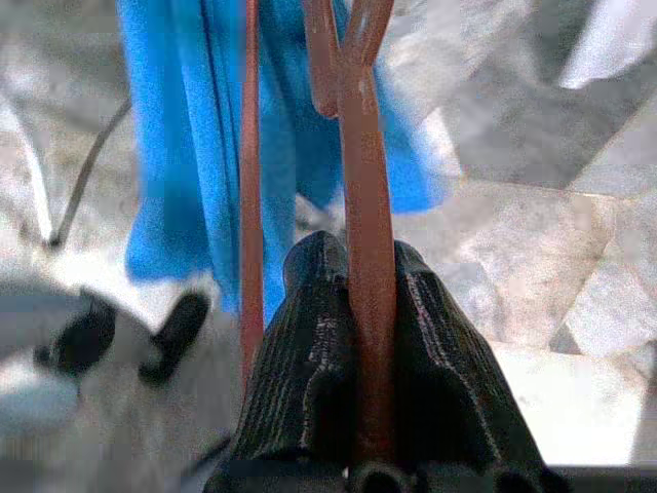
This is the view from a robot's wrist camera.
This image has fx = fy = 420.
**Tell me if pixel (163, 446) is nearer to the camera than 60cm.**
No.

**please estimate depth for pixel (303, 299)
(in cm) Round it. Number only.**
7

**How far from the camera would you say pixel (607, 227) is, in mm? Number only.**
773

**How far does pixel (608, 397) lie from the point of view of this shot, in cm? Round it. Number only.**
70

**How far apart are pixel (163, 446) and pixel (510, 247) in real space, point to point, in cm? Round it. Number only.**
73

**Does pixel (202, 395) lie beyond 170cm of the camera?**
No.

